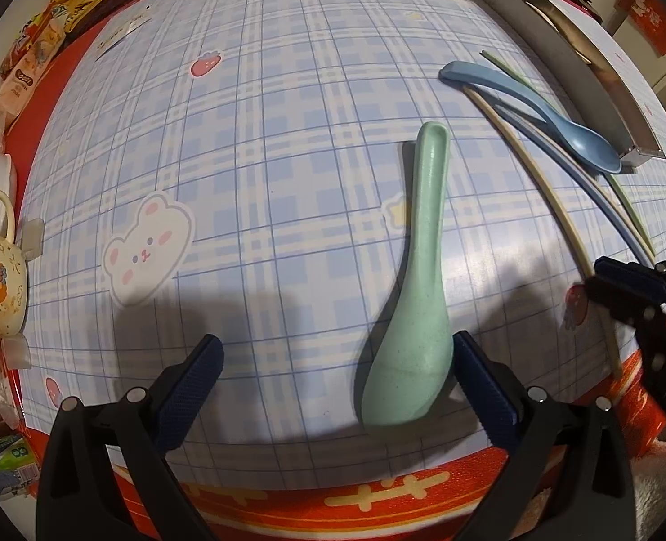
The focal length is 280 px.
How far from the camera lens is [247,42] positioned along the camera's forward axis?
147 mm

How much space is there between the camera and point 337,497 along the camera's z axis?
0.338ft

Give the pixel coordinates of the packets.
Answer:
[44, 31]

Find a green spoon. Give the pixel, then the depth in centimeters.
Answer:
[408, 332], 10.1 centimeters

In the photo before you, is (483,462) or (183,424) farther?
(483,462)

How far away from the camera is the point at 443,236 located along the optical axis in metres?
0.121

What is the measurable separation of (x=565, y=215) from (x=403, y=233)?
105 mm

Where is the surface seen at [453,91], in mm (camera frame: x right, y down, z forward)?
(76, -111, 135)

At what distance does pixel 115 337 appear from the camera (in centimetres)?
11.7

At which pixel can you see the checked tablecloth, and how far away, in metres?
(247,152), 0.130 metres

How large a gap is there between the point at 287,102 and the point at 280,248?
0.086 metres

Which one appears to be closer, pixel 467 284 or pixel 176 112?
pixel 467 284

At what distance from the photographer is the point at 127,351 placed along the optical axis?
11.6 cm

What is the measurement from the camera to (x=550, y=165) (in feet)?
0.414

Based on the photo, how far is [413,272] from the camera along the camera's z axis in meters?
0.111

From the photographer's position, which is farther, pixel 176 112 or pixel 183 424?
pixel 176 112

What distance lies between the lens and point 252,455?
10.7 cm

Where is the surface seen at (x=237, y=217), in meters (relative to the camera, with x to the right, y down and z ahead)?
(-0.045, -0.025, 0.125)

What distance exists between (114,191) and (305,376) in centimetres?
15.9

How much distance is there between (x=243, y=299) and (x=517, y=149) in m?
0.172
